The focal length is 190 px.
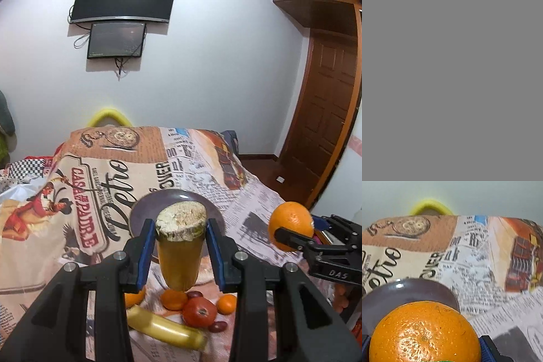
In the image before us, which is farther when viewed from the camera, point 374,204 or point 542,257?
point 374,204

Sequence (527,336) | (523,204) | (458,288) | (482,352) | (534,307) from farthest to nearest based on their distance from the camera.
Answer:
(523,204) > (458,288) > (534,307) > (527,336) > (482,352)

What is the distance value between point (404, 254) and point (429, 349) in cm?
47.1

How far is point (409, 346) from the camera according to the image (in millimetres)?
82

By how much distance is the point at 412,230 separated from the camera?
612 millimetres

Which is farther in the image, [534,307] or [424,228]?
[424,228]

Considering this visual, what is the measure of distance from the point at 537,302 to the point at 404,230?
46.8cm

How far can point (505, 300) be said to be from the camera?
34.7cm

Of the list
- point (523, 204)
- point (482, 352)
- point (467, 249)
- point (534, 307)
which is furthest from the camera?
point (523, 204)

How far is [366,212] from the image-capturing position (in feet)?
4.53

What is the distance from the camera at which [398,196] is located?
131.5cm

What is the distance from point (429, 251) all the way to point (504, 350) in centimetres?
35.8

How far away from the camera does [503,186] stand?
1.23m

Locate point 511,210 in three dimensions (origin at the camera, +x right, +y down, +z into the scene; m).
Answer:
(0.452, -0.455, 1.315)

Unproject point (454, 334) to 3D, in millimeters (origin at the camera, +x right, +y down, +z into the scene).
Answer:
(1, 31, 90)

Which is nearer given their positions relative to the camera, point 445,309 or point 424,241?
point 445,309

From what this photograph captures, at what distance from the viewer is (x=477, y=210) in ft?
4.41

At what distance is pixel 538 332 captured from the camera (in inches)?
11.04

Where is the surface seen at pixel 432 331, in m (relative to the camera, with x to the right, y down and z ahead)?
(-0.009, 0.029, 0.088)

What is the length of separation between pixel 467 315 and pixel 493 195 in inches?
46.11

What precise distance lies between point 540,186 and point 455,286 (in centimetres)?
121.1

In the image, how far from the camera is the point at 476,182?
4.035 ft

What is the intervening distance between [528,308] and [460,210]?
1.15m
